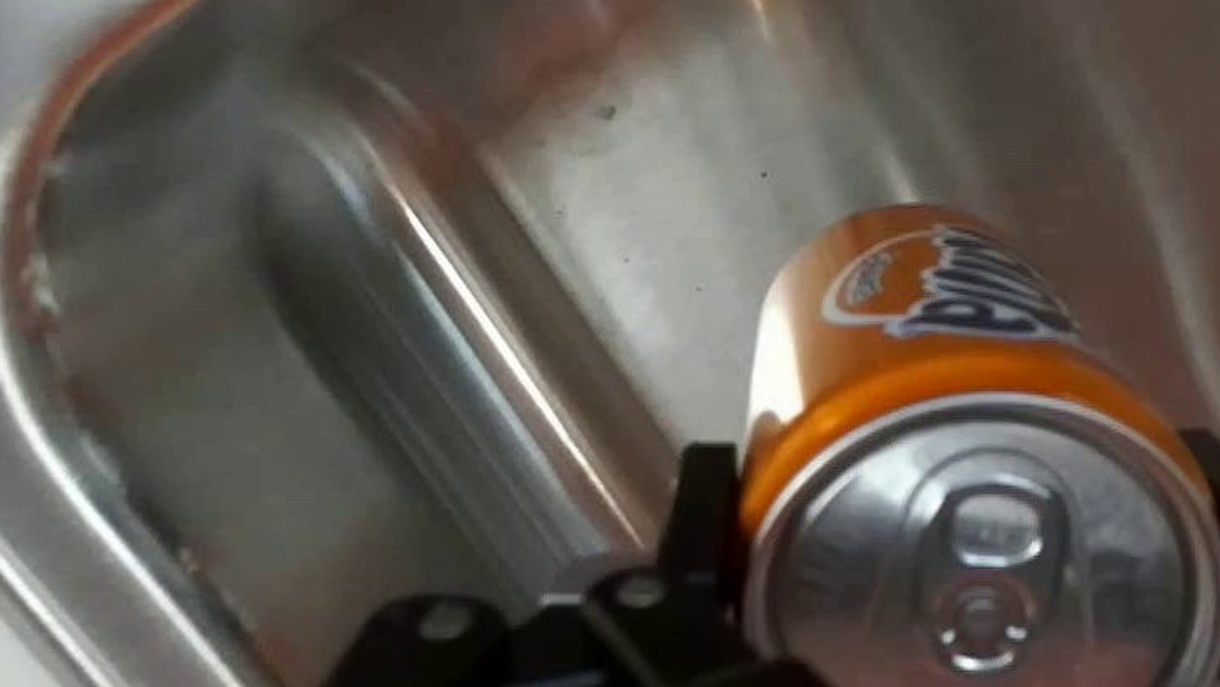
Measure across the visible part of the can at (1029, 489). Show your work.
Physical size ≈ 5.2 cm
Edges: (742, 489), (1207, 489)
Size in the image = 1207 - 742 = 465 px
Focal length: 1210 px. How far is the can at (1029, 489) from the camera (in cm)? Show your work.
Depth = focal length · physical size / size in the image = 1210 · 5.2 / 465 = 13.5 cm
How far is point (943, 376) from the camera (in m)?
0.136
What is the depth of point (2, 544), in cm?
20.0
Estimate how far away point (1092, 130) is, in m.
0.273
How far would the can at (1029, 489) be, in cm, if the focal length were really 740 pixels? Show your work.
Depth = focal length · physical size / size in the image = 740 · 5.2 / 465 = 8.3 cm
